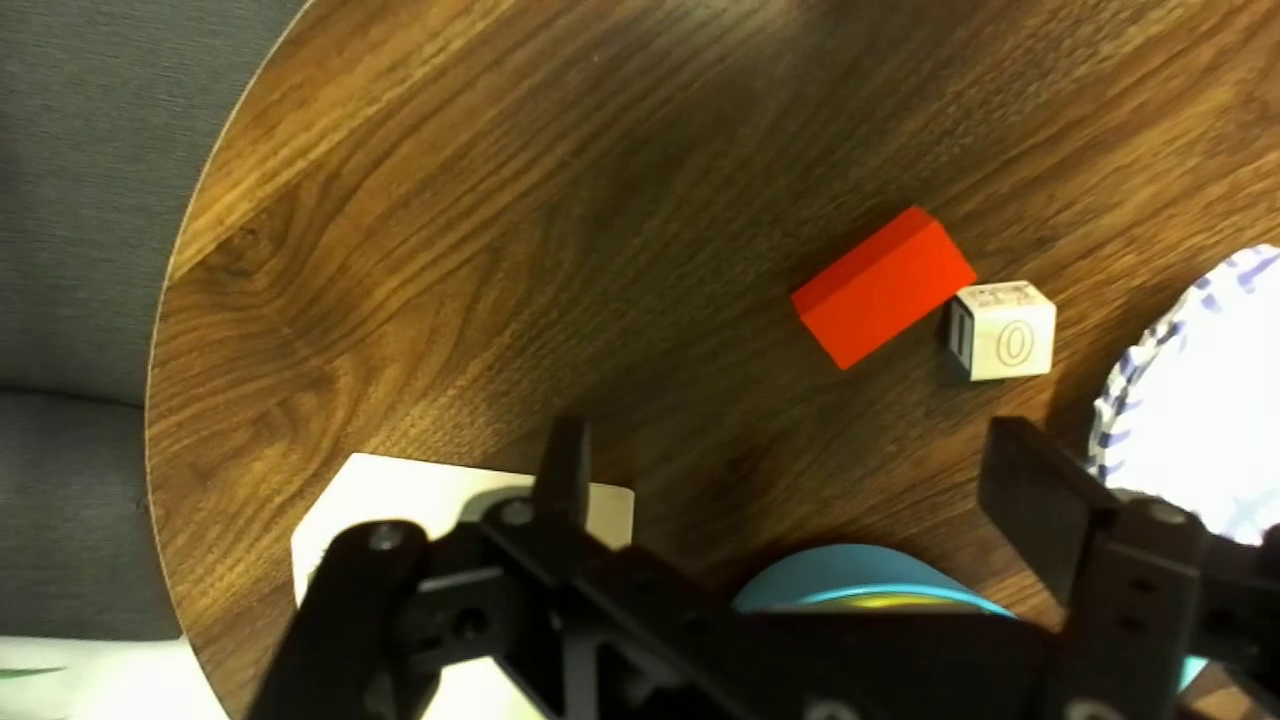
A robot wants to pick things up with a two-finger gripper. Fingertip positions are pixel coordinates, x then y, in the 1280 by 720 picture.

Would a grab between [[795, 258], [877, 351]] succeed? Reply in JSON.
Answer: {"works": true}

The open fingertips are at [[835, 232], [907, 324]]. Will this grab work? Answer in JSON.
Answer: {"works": true}

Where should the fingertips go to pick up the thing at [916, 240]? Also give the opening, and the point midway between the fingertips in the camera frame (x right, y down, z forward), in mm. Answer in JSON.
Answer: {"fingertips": [[784, 348], [971, 209]], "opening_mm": 89, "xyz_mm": [92, -33, 295]}

